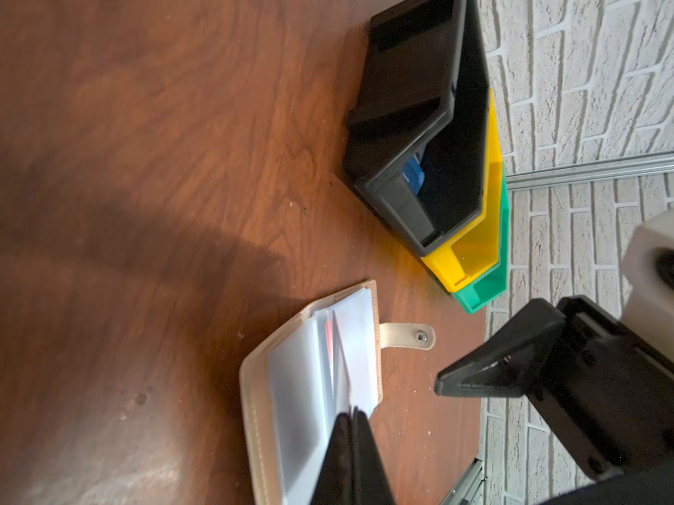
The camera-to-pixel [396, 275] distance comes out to 29.5 centimetres.
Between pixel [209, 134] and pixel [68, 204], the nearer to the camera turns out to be pixel [68, 204].
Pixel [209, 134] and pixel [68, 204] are 5.9 centimetres apart.
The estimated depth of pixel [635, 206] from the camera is 69.6 centimetres.
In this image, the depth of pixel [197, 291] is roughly 12.7 centimetres.
